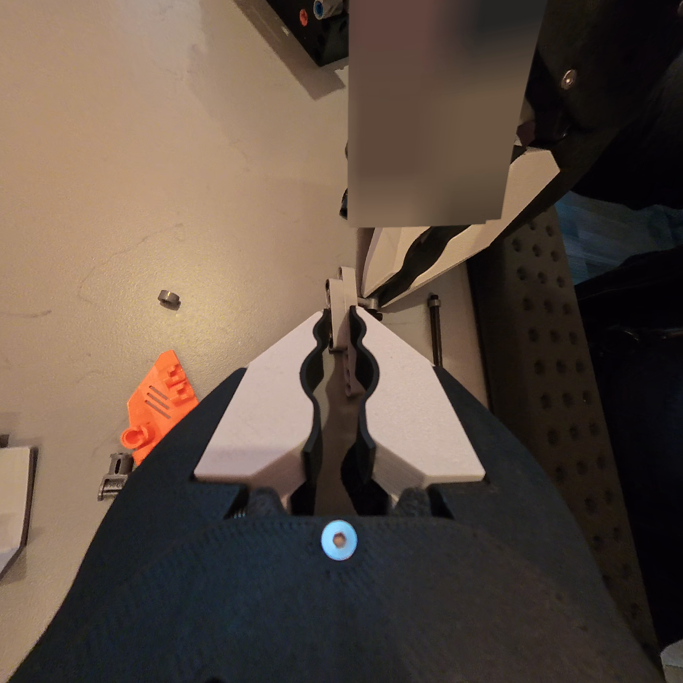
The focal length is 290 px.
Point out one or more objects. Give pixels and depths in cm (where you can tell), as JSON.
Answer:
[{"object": "dark connector", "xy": [115, 476], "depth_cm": 10.2}, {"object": "light grey beam", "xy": [340, 292], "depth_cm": 16.0}, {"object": "orange panel", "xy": [159, 402], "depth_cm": 11.6}, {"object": "small grey ring", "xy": [168, 295]}, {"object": "perforated dark mat", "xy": [554, 369], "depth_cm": 19.4}, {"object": "black axle", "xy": [436, 328], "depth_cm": 18.0}]

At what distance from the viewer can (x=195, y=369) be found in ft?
0.41

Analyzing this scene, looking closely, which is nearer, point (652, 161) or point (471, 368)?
point (471, 368)

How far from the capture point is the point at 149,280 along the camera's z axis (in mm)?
125

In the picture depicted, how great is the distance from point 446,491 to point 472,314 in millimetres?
166

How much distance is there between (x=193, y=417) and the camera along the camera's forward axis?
0.08 meters

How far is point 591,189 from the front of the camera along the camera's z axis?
25.9 cm

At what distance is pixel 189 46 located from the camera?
15.4 centimetres

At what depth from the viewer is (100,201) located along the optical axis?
123 mm

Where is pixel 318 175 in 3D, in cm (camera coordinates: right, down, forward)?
(-1.4, -10.0, 17.2)

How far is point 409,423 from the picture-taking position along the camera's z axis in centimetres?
7.5

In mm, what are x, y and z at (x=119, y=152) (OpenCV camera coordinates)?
(-101, -86, 130)

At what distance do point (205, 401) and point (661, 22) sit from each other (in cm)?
20.2

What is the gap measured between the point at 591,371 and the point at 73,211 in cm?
32.1

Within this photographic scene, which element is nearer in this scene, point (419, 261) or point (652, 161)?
point (419, 261)

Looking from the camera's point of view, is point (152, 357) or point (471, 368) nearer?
point (152, 357)

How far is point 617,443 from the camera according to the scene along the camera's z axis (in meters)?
0.25

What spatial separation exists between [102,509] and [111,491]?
1.0 centimetres
